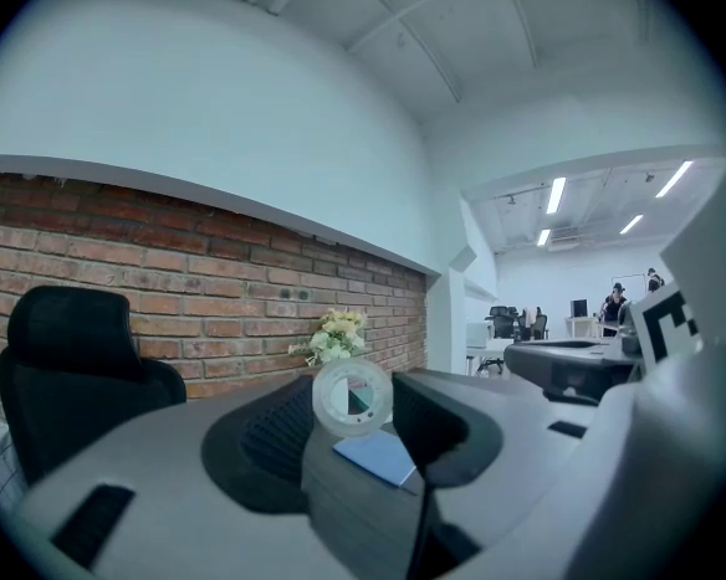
Which of the two, pixel [419, 157] or pixel [384, 298], is further from the camera? Tell me briefly. Answer: Farther: pixel [419, 157]
quick check: pixel [417, 252] or pixel [261, 350] closer to cam? Tell me briefly. Answer: Pixel [261, 350] sits closer.
how about pixel [460, 242], is it farther than 2ft from the camera
Return a boolean. Answer: true
Need the camera-distance difference: pixel [521, 256] minus pixel [425, 194]. Tell me briefly. Answer: About 11.0ft further away.
Kindly provide the distance between pixel [521, 256] and pixel [425, 194]. Tell me briefly. Answer: roughly 17.7ft
Pixel [261, 350] and pixel [419, 157]: distance? Tell me briefly. Answer: About 5.7ft apart.
How far are pixel [384, 298] and pixel [417, 252] from each other? Tell me briefly. Answer: About 1.1ft, straight-line.
